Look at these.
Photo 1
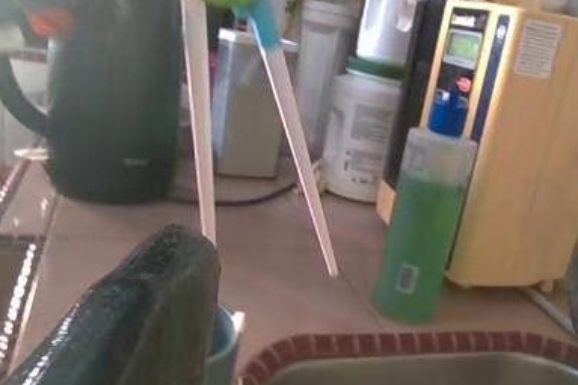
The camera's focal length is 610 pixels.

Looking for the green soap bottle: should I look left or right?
right
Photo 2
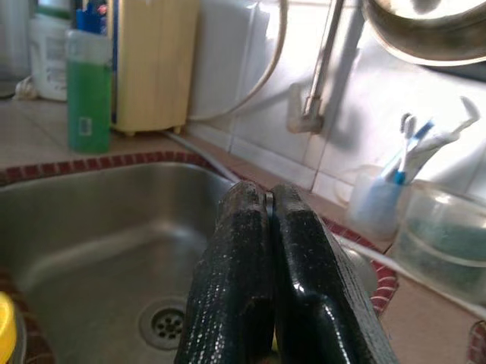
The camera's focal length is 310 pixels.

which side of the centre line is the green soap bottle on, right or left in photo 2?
left
